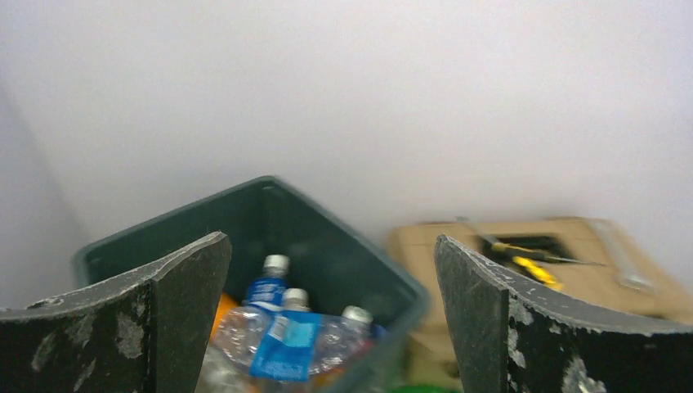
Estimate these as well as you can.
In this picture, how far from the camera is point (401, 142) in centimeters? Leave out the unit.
56.7
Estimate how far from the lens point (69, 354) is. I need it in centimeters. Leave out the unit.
6.3
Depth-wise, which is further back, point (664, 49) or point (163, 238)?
point (664, 49)
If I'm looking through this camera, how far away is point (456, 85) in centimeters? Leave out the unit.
52.3
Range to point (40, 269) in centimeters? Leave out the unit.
48.0
